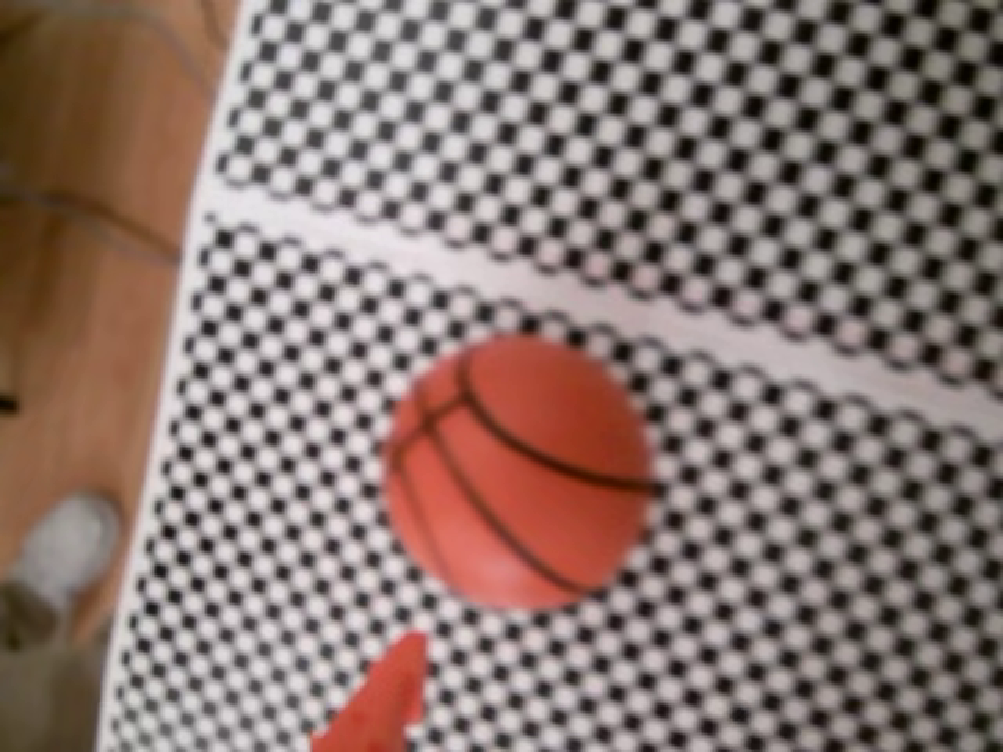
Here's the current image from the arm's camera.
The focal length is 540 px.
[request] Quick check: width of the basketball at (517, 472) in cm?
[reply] 5.5 cm
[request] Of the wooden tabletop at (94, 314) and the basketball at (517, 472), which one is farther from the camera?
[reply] the wooden tabletop
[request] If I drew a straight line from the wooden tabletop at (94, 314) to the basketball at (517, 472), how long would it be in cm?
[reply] 109.2 cm
